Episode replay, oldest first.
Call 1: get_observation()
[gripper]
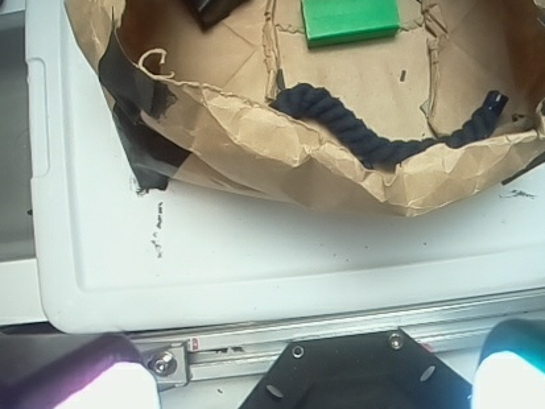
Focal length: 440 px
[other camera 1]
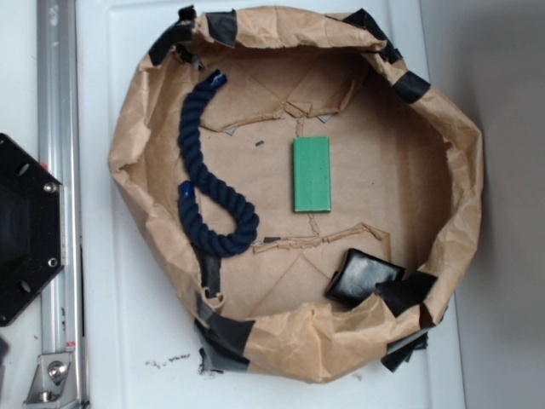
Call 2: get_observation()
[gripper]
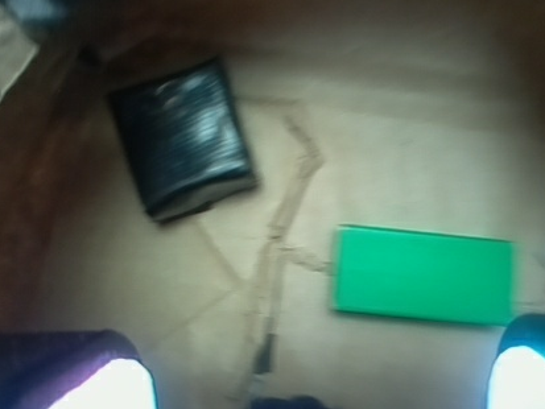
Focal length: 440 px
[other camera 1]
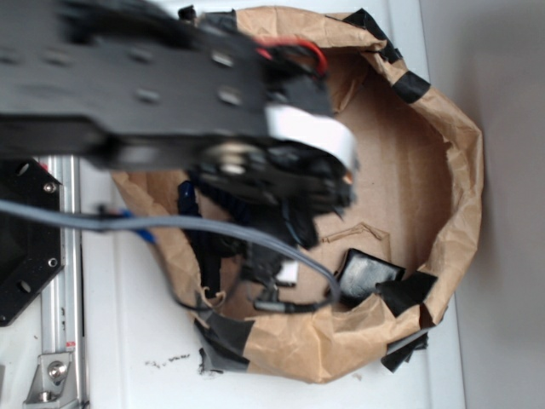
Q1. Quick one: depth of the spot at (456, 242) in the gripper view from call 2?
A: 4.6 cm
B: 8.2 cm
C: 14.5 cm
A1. C

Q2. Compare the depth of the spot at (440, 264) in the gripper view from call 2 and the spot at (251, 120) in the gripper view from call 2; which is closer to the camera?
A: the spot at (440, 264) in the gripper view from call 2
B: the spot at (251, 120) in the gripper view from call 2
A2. A

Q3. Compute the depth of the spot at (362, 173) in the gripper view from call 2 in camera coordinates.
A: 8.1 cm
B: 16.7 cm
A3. B

